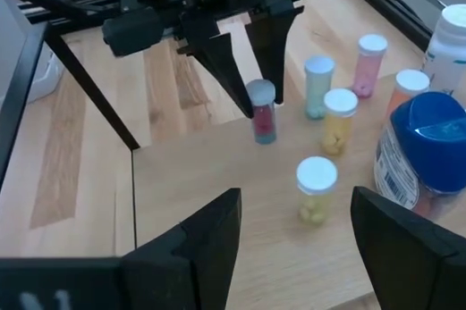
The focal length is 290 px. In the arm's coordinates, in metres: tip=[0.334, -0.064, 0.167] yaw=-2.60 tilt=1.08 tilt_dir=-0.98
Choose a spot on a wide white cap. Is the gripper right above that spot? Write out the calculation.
Wide white cap: pixel (317, 171)
Spot straight below the gripper: (302, 294)
Error right in the image ≈ 0.014 m
Error up in the image ≈ 0.058 m
Image right, in the arm's axes = (cos(yaw), sin(yaw)) = (cos(-2.60), sin(-2.60)) = (-0.857, -0.516)
Image up, in the arm's axes = (-sin(yaw), cos(yaw)) = (0.516, -0.857)
Move = error right × image right + error up × image up = 0.014 × (-0.857, -0.516) + 0.058 × (0.516, -0.857) = (0.018, -0.057) m
Goal = tip + move = (0.334, -0.064) + (0.018, -0.057) = (0.352, -0.121) m
Length of the move = √(0.018² + (-0.057)²) = 0.060 m
Lined up (within 0.02 m)? 0.060 ≥ 0.02, so no
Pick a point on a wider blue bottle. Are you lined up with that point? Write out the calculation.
Wider blue bottle: pixel (424, 163)
Spot straight below the gripper: (302, 294)
Error right in the image ≈ 0.077 m
Error up in the image ≈ 0.050 m
Image right, in the arm's axes = (cos(yaw), sin(yaw)) = (cos(-2.60), sin(-2.60)) = (-0.857, -0.516)
Image up, in the arm's axes = (-sin(yaw), cos(yaw)) = (0.516, -0.857)
Move = error right × image right + error up × image up = 0.077 × (-0.857, -0.516) + 0.050 × (0.516, -0.857) = (-0.040, -0.083) m
Goal = tip + move = (0.334, -0.064) + (-0.040, -0.083) = (0.294, -0.147) m
Length of the move = √((-0.040)² + (-0.083)²) = 0.092 m
Lined up (within 0.02 m)? 0.092 ≥ 0.02, so no
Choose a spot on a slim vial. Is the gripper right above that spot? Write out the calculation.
Slim vial: pixel (372, 43)
Spot straight below the gripper: (302, 294)
Error right in the image ≈ 0.080 m
Error up in the image ≈ 0.197 m
Image right, in the arm's axes = (cos(yaw), sin(yaw)) = (cos(-2.60), sin(-2.60)) = (-0.857, -0.516)
Image up, in the arm's axes = (-sin(yaw), cos(yaw)) = (0.516, -0.857)
Move = error right × image right + error up × image up = 0.080 × (-0.857, -0.516) + 0.197 × (0.516, -0.857) = (0.033, -0.210) m
Goal = tip + move = (0.334, -0.064) + (0.033, -0.210) = (0.367, -0.274) m
Length of the move = √(0.033² + (-0.210)²) = 0.213 m
Lined up (within 0.02 m)? 0.213 ≥ 0.02, so no
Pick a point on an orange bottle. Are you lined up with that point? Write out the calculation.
Orange bottle: pixel (412, 80)
Spot straight below the gripper: (302, 294)
Error right in the image ≈ 0.100 m
Error up in the image ≈ 0.142 m
Image right, in the arm's axes = (cos(yaw), sin(yaw)) = (cos(-2.60), sin(-2.60)) = (-0.857, -0.516)
Image up, in the arm's axes = (-sin(yaw), cos(yaw)) = (0.516, -0.857)
Move = error right × image right + error up × image up = 0.100 × (-0.857, -0.516) + 0.142 × (0.516, -0.857) = (-0.012, -0.173) m
Goal = tip + move = (0.334, -0.064) + (-0.012, -0.173) = (0.322, -0.237) m
Length of the move = √((-0.012)² + (-0.173)²) = 0.173 m
Lined up (within 0.02 m)? 0.173 ≥ 0.02, so no
